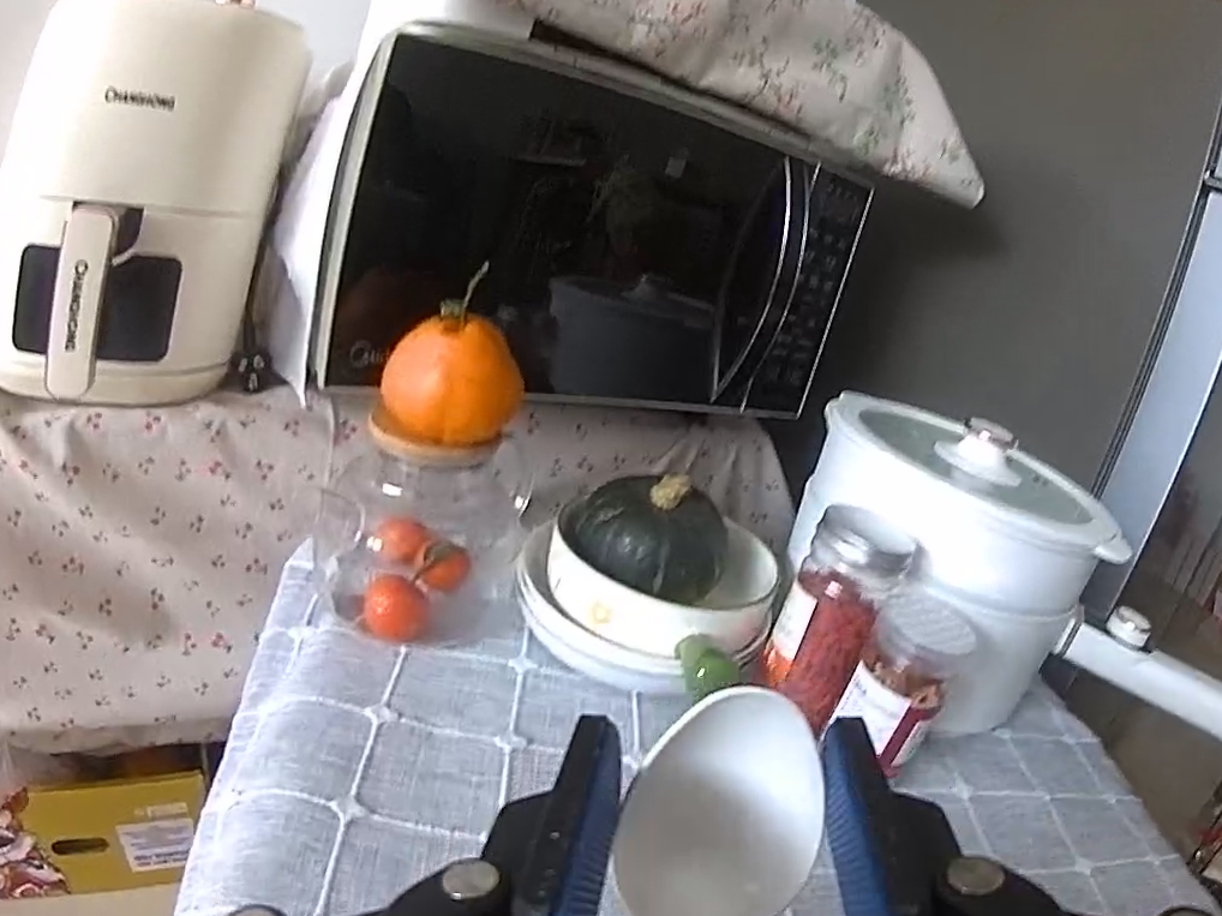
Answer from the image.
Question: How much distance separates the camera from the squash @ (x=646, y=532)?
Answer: 0.442 m

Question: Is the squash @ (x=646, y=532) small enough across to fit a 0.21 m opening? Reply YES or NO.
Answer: YES

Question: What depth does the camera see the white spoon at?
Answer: 0.117 m

